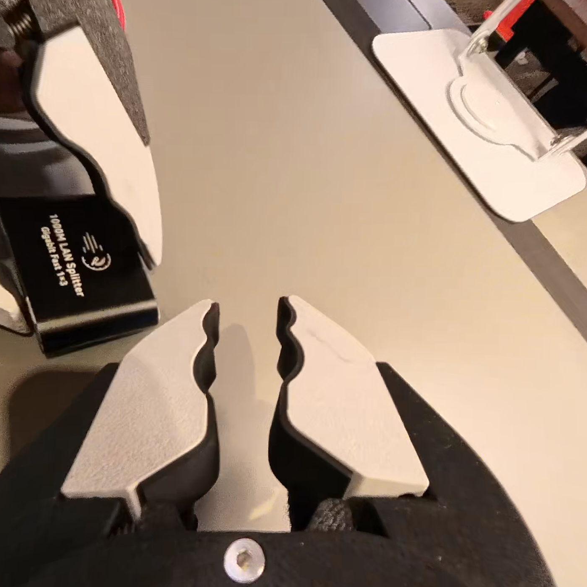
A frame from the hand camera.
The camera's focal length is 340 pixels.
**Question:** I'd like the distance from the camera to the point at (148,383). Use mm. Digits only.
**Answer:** 81

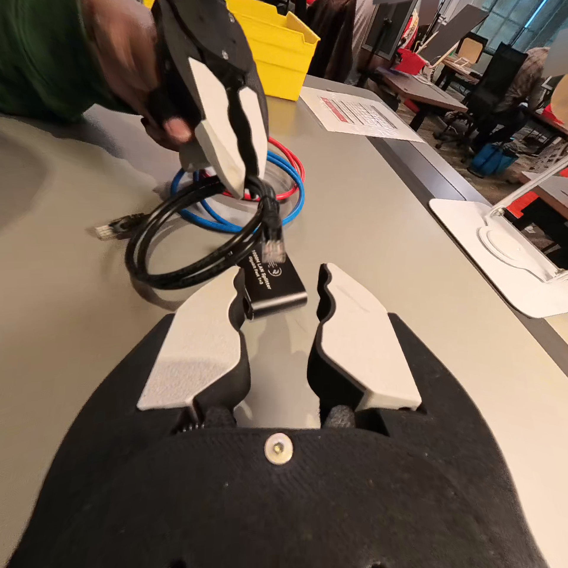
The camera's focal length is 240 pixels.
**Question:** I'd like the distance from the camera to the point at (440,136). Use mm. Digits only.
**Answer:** 3494

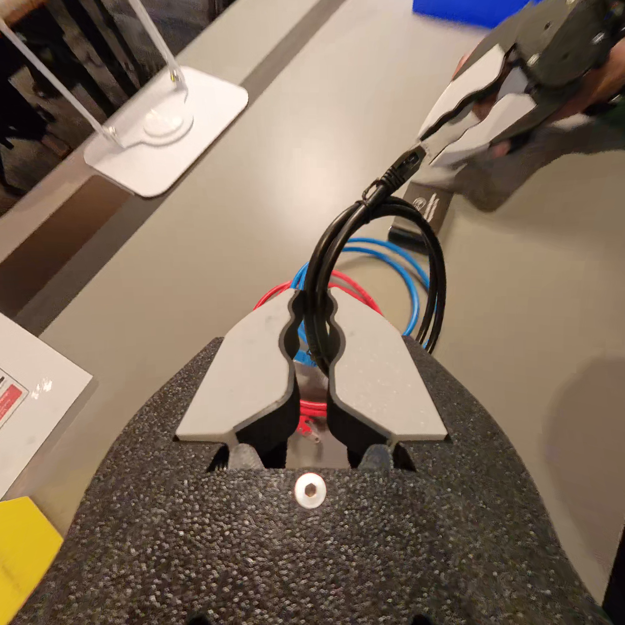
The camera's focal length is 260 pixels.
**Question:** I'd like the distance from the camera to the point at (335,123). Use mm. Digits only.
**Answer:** 370

